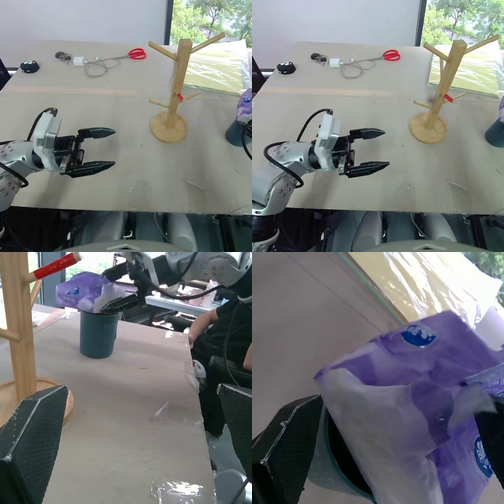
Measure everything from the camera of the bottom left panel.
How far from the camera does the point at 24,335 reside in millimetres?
245

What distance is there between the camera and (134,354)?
1.671 ft

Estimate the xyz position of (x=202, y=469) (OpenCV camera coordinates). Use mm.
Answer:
(91, 110, 260)

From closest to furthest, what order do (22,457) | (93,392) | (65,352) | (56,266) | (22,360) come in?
(22,457)
(56,266)
(22,360)
(93,392)
(65,352)

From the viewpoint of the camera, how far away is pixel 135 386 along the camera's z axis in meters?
0.394

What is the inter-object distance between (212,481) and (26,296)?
0.294 metres

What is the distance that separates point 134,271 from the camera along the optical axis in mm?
342

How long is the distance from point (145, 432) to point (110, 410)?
2.45 inches

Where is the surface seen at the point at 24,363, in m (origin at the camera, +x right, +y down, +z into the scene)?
(-0.123, -0.018, 0.261)

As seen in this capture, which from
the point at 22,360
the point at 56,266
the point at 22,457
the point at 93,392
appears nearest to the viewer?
the point at 22,457

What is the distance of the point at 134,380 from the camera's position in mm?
411

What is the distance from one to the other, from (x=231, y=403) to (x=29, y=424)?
74mm

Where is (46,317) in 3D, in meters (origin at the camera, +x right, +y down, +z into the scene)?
(-0.238, -0.184, 0.651)

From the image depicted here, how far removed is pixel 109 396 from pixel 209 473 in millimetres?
181

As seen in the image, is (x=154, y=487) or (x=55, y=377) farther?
(x=55, y=377)

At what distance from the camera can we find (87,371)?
410 mm

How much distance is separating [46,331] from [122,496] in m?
0.465

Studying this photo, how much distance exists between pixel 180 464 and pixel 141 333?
468mm

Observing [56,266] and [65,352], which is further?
[65,352]

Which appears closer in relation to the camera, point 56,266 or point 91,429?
point 56,266

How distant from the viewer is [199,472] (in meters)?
0.255

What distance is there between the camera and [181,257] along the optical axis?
31.7 centimetres

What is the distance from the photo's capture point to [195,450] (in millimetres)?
284
